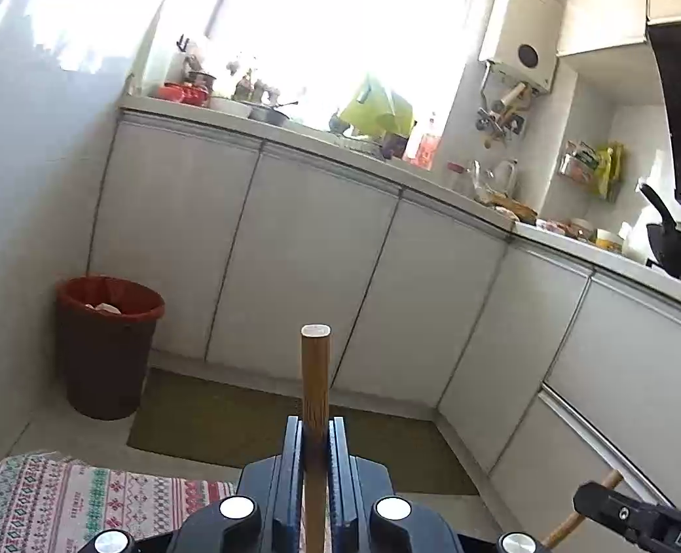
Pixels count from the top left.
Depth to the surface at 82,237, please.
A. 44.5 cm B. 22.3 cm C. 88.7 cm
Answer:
C
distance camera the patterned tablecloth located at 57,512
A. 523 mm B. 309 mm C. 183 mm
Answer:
B
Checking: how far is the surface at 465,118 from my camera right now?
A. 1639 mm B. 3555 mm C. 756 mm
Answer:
A
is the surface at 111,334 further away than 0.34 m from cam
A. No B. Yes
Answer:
B
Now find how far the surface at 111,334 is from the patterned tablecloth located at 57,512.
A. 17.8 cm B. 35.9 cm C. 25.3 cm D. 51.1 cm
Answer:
D
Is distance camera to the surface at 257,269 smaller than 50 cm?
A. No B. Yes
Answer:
A
